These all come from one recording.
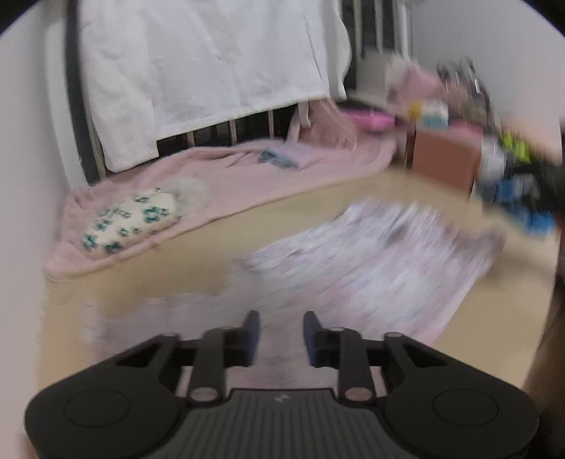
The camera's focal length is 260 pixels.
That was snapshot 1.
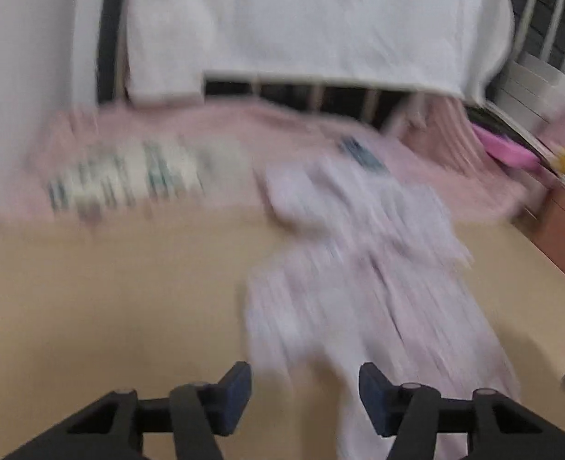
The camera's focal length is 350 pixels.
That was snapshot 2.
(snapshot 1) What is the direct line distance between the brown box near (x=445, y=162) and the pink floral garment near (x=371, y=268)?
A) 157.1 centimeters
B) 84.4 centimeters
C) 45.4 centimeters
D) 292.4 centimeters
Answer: C
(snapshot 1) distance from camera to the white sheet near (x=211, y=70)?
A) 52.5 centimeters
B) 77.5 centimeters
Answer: A
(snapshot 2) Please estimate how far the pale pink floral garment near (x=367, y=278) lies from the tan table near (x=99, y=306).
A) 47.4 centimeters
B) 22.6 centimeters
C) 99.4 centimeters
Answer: B
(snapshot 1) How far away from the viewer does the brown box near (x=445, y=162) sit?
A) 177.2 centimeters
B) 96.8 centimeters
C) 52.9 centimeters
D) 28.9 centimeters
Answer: C
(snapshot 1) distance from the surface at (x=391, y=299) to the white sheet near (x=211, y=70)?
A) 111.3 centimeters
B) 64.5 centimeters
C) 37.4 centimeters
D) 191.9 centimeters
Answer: B
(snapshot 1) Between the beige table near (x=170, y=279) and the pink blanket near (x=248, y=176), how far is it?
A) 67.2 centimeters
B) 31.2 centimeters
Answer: B
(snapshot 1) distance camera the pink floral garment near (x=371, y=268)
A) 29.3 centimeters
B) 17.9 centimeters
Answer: A
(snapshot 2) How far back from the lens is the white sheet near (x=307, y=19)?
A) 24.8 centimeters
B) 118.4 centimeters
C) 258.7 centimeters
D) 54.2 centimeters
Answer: D
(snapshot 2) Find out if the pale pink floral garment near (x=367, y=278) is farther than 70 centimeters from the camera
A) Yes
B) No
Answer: B
